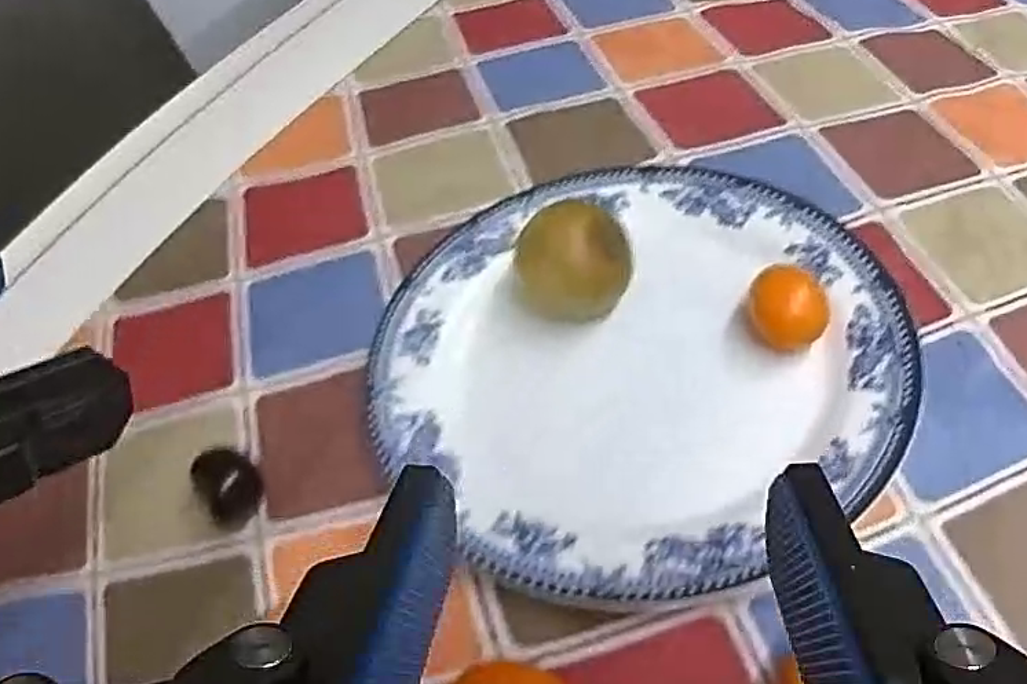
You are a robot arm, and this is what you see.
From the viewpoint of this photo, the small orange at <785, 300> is 32.7 cm away.
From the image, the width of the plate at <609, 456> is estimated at 21.4 cm.
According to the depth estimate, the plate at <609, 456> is 30.8 cm from the camera.
